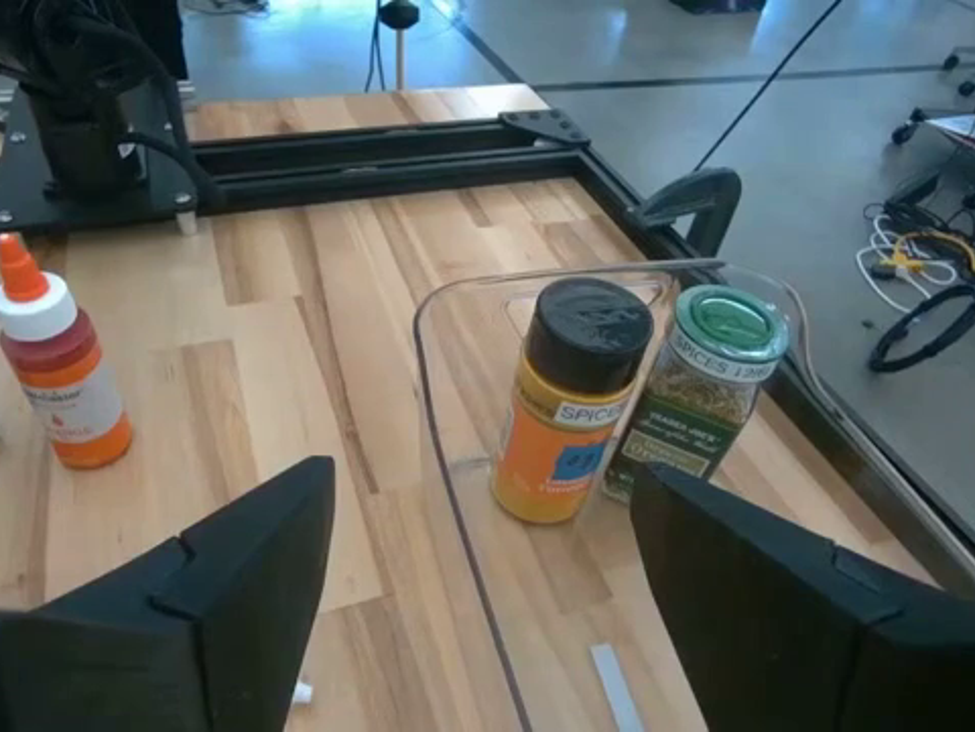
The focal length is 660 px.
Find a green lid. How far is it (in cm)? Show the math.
Position in the image: (732, 318)
Edges: (678, 297), (786, 350)
Span in pixels = √((786 - 678)² + (350 - 297)²) = 120 px
Actual span ≈ 4.4 cm
Distance from the camera = focal length × actual span / span in pixels = 660 × 4.4 / 120 = 24.2 cm
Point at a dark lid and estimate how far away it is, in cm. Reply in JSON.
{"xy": [590, 332], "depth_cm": 23.6}
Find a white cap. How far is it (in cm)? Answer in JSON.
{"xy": [37, 312], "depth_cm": 25.3}
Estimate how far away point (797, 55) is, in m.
3.33
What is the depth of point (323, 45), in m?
2.85
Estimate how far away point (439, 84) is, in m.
2.75
